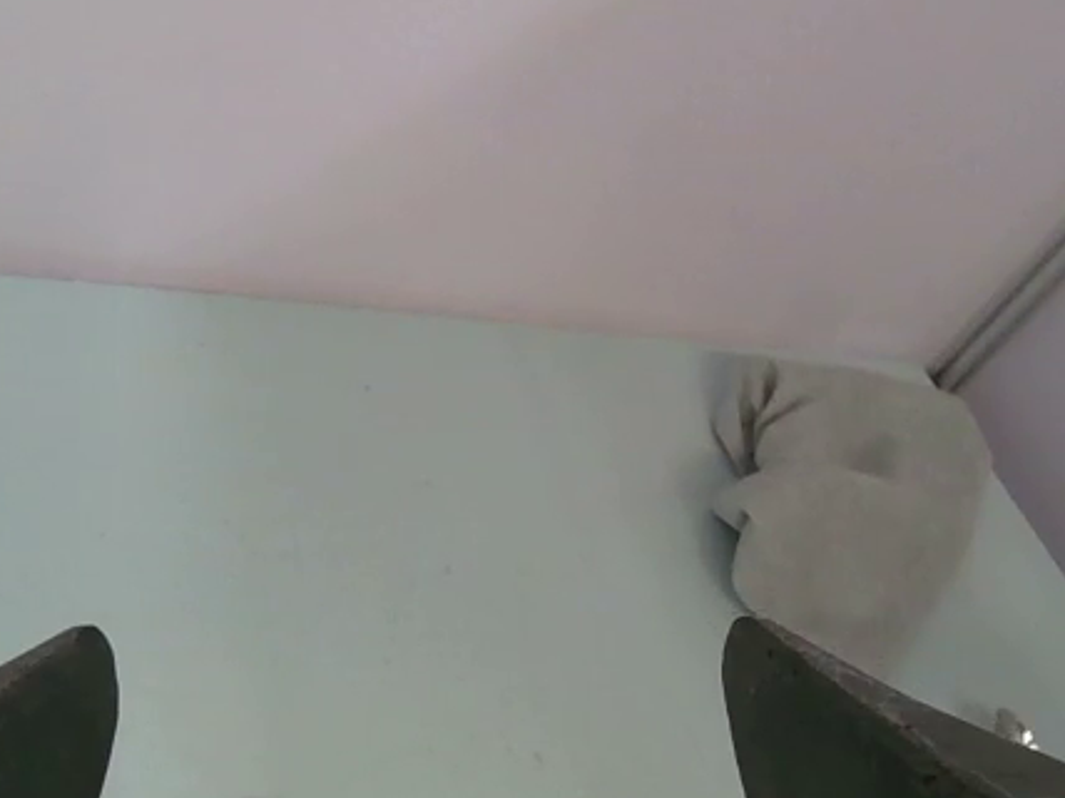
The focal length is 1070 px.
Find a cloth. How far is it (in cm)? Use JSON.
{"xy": [839, 555], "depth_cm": 76.4}
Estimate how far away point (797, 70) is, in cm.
75.1
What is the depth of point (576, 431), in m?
0.815
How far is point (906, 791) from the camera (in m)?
0.092
